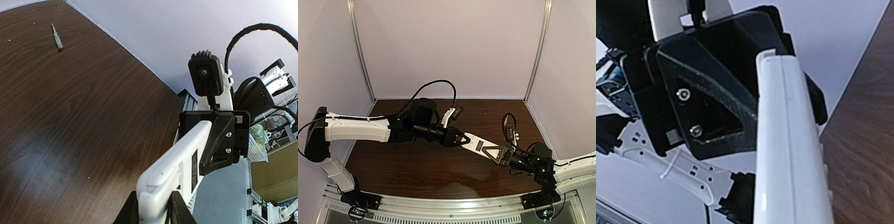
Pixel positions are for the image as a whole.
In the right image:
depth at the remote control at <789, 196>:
2.8 in
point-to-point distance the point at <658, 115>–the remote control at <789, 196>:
6.1 in
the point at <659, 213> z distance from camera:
32.6 in
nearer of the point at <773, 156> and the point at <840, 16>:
the point at <773, 156>
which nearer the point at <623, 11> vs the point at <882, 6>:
the point at <623, 11>
